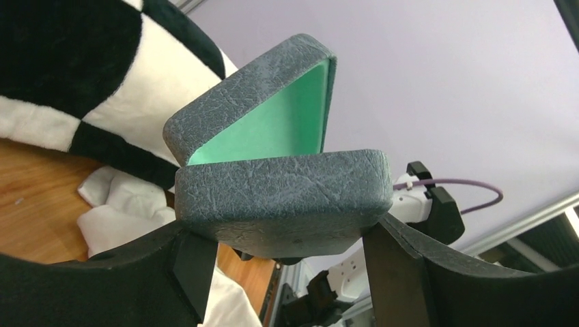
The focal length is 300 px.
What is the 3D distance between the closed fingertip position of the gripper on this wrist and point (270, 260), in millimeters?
620

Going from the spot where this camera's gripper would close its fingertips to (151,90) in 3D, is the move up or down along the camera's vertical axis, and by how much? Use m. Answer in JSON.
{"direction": "up", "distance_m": 0.108}

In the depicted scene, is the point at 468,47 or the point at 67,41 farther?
the point at 468,47

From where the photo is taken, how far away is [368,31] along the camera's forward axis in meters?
0.783

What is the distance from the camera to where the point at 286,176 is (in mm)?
82

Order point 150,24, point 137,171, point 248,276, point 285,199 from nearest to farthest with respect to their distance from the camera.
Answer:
1. point 285,199
2. point 150,24
3. point 137,171
4. point 248,276

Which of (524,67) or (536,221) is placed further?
(536,221)

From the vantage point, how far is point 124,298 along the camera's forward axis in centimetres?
6.0

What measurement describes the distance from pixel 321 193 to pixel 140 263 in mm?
47

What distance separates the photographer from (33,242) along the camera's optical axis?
0.286 metres

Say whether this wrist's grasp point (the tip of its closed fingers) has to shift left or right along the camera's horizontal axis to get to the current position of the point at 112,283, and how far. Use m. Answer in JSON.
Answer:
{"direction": "left", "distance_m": 0.034}

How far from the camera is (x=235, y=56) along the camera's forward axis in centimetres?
82.6

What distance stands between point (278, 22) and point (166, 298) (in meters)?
0.836

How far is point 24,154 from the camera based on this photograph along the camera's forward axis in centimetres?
32.6

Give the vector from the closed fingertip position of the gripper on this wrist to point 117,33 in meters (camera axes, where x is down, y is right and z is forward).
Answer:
(-0.158, -0.185, 0.157)

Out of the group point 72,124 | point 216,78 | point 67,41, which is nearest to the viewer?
point 67,41

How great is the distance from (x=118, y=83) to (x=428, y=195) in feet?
1.372

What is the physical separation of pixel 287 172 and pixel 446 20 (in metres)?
0.877

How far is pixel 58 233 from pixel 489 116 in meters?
0.949

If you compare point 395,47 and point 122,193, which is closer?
point 122,193

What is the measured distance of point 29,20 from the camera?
251mm

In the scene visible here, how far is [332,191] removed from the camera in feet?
0.262

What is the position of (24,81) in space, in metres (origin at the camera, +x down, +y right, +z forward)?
(-0.076, -0.240, 0.259)

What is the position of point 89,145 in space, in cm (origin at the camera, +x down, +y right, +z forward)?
(-2.4, -23.1, 32.8)

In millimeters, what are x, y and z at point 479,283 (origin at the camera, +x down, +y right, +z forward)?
(21, 33, 53)

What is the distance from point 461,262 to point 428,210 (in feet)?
1.283

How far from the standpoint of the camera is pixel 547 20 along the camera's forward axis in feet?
2.434
